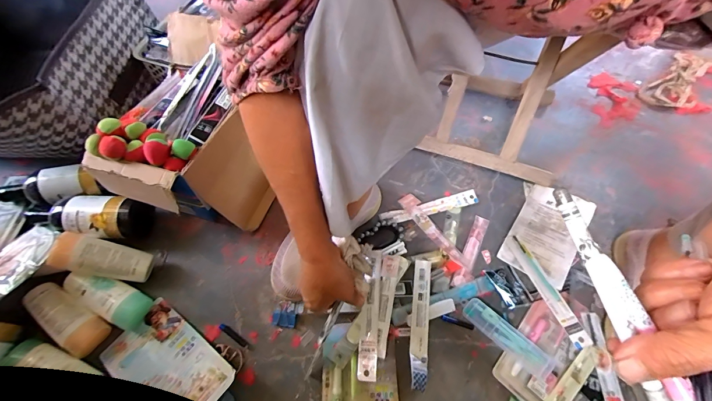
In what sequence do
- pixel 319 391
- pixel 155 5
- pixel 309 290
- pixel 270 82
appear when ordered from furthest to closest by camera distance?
pixel 155 5
pixel 319 391
pixel 309 290
pixel 270 82

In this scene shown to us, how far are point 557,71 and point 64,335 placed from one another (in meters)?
0.800

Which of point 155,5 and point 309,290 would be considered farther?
point 155,5

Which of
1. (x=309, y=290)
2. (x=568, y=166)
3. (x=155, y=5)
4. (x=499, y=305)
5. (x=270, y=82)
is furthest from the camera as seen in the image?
(x=155, y=5)

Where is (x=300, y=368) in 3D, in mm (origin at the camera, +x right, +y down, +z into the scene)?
(-75, 226, 435)

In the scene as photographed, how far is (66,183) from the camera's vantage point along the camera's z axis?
0.500 metres

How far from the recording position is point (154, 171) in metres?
0.419

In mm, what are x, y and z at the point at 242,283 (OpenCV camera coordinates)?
(-171, 125, 486)

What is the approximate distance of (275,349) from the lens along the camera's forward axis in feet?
1.454

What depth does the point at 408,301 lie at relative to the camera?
1.556 feet

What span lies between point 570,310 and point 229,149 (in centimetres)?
55.2

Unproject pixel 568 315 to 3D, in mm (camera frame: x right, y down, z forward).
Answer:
(301, 163, 456)

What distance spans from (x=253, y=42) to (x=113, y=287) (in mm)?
420

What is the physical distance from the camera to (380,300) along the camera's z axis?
1.480ft

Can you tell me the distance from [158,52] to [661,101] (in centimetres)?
102.3

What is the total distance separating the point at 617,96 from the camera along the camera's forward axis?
0.707 m

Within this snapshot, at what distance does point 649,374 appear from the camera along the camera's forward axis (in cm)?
15.9

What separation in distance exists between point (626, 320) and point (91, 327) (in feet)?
1.870

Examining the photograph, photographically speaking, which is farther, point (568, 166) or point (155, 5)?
point (155, 5)

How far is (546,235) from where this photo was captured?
525 mm

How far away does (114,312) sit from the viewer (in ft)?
1.418

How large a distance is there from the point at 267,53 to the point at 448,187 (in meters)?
0.443

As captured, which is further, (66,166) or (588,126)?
(588,126)
